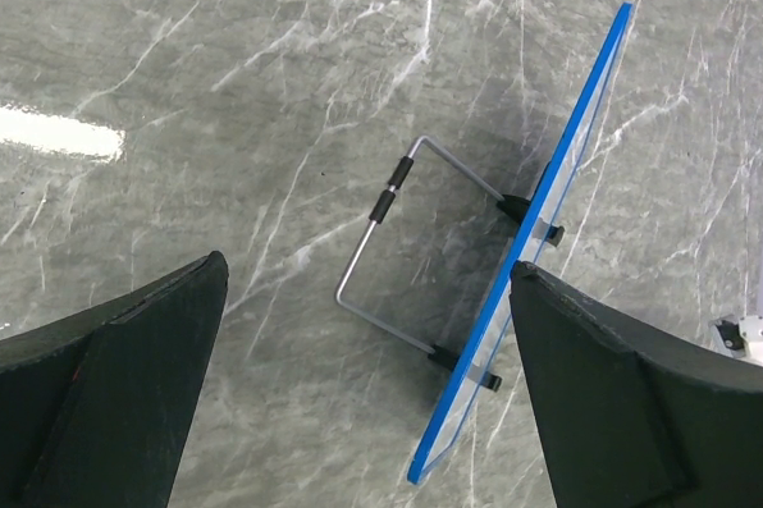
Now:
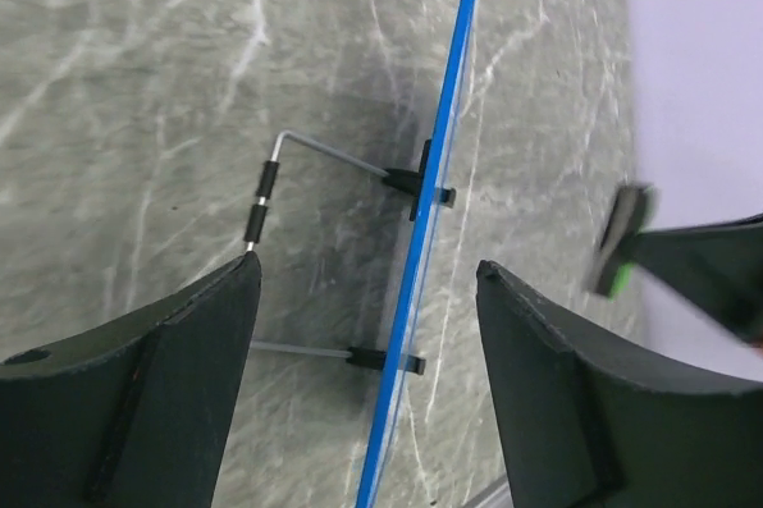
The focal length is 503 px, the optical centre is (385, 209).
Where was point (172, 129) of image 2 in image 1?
[337, 111]
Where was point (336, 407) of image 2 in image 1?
[408, 397]
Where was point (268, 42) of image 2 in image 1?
[427, 62]
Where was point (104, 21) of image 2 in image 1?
[311, 17]
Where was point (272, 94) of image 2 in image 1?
[421, 104]
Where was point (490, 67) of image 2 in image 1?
[620, 130]
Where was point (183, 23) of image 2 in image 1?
[366, 32]
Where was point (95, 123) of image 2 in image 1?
[284, 91]
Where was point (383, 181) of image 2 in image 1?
[498, 204]
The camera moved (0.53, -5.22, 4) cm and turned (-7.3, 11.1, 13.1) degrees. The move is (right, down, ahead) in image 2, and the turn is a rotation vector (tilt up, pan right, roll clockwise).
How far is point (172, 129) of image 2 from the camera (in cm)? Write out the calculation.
Same point in image 1: (337, 111)
Lens distortion: small
Without the rotation = (337, 111) rotated by (7.3, -11.1, -13.1) degrees = (202, 63)
Parallax in y = 63 − 129 = -66 px
Pixels from centre = 63 − 209 = -146 px
Depth = (focal length × move down − pixels from centre × move ahead) ÷ parallax = (503 × (-5.22) − (-146) × 4) ÷ (-66) = (-2625.66 − (-584)) ÷ (-66) = -2041.66 ÷ (-66) = 30.9 cm
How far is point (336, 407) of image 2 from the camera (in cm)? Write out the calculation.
Same point in image 1: (408, 397)
Lens distortion: small
Without the rotation = (408, 397) rotated by (7.3, -11.1, -13.1) degrees = (345, 329)
Parallax in y = 329 − 407 = -78 px
Pixels from centre = 329 − 209 = 120 px
Depth = (focal length × move down − pixels from centre × move ahead) ÷ parallax = (503 × (-5.22) − 120 × 4) ÷ (-78) = (-2625.66 − 480) ÷ (-78) = -3105.66 ÷ (-78) = 39.8 cm
